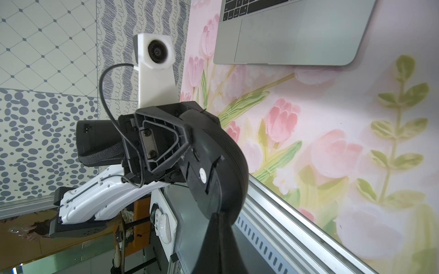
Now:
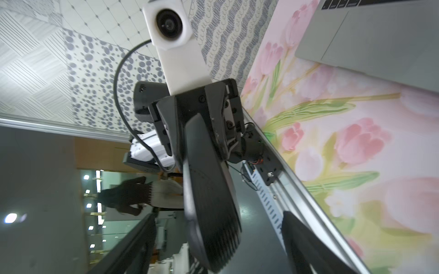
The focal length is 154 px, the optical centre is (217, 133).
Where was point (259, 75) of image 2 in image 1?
[190, 88]
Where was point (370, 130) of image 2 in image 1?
[285, 108]
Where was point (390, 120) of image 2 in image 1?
[295, 96]
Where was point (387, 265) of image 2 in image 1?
[331, 217]
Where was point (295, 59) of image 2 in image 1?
[215, 65]
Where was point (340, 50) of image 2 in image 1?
[245, 50]
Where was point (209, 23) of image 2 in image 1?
[124, 46]
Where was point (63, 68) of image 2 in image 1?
out of view
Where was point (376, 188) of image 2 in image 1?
[304, 154]
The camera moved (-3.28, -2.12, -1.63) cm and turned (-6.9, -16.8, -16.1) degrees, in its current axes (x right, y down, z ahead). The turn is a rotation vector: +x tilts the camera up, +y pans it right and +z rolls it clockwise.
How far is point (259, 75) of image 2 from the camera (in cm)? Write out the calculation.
Same point in image 1: (190, 88)
Lens distortion: small
Without the rotation = (190, 88) rotated by (6.9, 16.8, 16.1) degrees = (252, 67)
Disparity in y = 67 - 75 = -8 px, too small to triangulate
Depth ≈ 53.5 cm
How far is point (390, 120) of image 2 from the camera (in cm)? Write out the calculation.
Same point in image 1: (295, 96)
Lens distortion: small
Without the rotation = (295, 96) rotated by (6.9, 16.8, 16.1) degrees = (381, 102)
Disparity in y = 102 - 120 = -18 px
Pixels from centre = 102 - 133 = -31 px
Depth = (focal length × move down - pixels from centre × move ahead) / disparity = (154 × (-2.12) - (-31) × (-1.63)) / (-18) = (-326.48 - 50.53) / (-18) = -377.01 / (-18) = 20.9 cm
